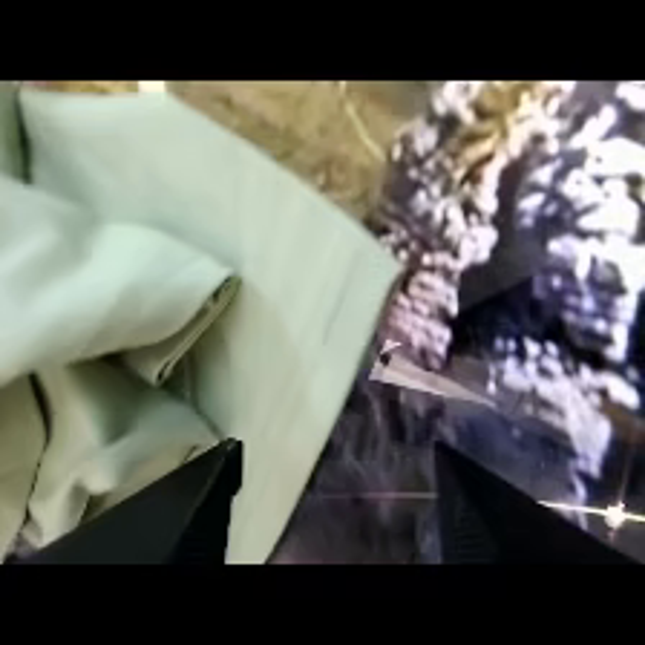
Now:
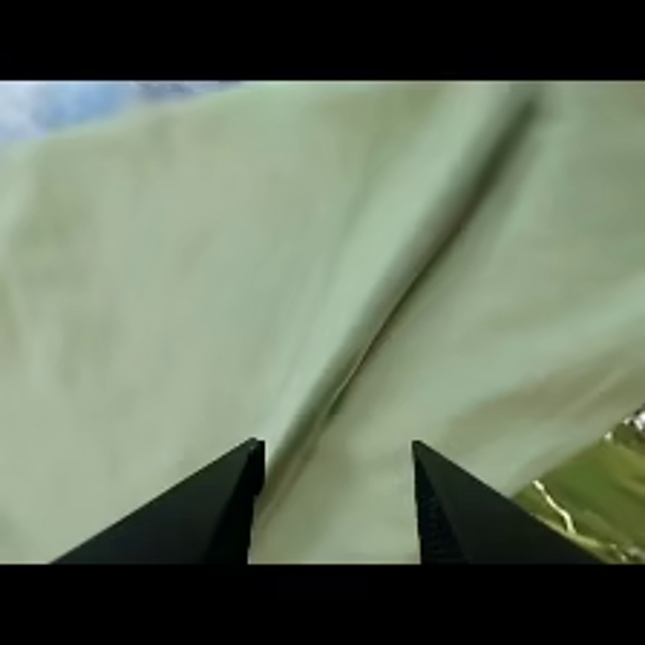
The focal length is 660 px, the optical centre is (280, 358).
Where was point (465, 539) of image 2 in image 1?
on the gripper
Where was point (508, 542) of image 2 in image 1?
on the gripper
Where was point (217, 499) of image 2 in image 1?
on the gripper
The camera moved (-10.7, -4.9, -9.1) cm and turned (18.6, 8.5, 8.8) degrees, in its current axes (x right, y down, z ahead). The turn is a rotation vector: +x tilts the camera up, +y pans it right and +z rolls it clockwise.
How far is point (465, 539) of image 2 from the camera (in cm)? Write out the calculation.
Same point in image 1: it moves with the camera, so can't triangulate
Depth by eye ≈ 11.8 cm
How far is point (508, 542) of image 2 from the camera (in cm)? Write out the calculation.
Same point in image 1: it moves with the camera, so can't triangulate
Depth by eye ≈ 11.0 cm
